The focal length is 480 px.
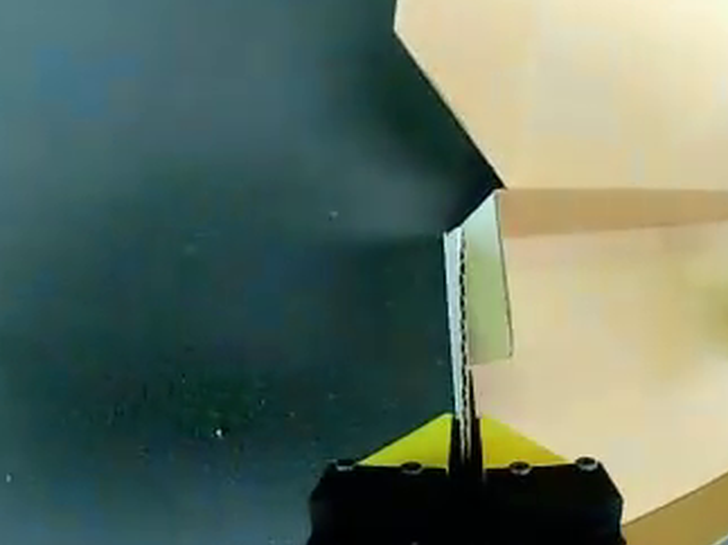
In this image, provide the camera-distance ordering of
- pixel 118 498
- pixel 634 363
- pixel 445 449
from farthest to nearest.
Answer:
pixel 634 363 > pixel 118 498 > pixel 445 449

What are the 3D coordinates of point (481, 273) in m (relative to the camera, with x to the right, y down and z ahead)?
(0.033, 0.000, 0.130)

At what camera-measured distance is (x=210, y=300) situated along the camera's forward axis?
0.505 feet

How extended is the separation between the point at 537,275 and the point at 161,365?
0.138 m

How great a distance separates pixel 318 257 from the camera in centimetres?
15.9

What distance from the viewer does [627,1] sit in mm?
98

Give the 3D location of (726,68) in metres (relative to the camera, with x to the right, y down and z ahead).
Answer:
(0.115, -0.067, 0.111)

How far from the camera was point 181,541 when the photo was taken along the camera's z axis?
0.488 feet

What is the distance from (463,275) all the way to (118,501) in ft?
0.494

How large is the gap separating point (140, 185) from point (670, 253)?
0.698 ft

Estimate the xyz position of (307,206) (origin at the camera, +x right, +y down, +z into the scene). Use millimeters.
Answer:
(-19, -22, 159)

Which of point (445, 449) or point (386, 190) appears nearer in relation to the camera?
point (445, 449)

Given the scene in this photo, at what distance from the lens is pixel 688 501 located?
165mm

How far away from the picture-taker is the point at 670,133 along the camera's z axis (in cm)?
12.3

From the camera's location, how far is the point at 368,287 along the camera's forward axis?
0.526 ft

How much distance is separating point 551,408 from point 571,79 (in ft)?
0.389

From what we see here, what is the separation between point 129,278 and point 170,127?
5.3 centimetres

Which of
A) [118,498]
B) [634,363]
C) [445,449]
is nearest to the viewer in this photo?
[445,449]

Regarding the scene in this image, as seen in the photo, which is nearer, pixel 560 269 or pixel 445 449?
pixel 445 449

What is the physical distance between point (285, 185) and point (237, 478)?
0.335ft

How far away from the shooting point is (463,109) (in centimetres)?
11.3

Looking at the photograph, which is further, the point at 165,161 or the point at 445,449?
the point at 165,161

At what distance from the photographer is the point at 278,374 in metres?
0.156
